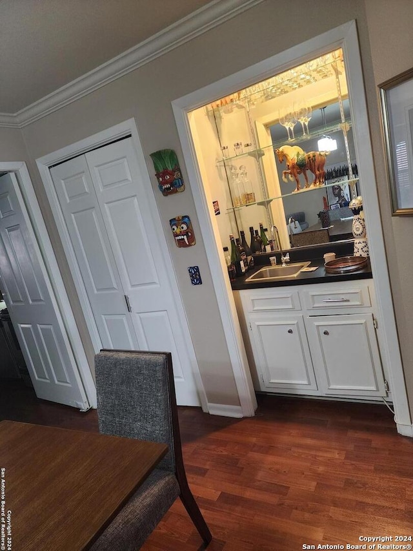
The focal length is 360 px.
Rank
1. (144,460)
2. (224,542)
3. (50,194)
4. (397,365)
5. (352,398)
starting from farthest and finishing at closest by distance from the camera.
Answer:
(50,194), (352,398), (397,365), (224,542), (144,460)

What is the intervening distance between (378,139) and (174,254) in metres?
1.34

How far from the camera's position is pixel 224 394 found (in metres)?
2.52

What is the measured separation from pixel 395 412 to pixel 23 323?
298cm

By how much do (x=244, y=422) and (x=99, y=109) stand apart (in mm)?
2289

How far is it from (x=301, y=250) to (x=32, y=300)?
225 centimetres

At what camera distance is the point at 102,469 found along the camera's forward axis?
1.17 m

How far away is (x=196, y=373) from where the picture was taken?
8.53 feet

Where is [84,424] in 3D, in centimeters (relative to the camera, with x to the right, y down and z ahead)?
(-96, 118, 286)

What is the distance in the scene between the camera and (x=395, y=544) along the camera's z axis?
1.44 m

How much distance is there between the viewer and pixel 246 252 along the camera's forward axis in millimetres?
2992

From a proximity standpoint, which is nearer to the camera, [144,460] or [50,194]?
[144,460]

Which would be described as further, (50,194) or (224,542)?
(50,194)

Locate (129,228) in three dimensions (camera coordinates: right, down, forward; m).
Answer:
(-0.54, -0.33, 2.55)

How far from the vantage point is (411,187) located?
62.2 inches

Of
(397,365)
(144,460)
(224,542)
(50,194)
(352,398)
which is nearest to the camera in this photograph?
(144,460)

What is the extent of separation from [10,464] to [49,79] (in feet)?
6.98

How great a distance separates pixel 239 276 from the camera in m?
2.72

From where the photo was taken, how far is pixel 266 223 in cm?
294

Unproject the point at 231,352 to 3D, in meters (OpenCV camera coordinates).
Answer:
(0.17, 0.51, 2.41)

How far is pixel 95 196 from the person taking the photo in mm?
2600

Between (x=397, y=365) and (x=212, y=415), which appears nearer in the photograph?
(x=397, y=365)

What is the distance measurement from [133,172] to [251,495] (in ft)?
6.62
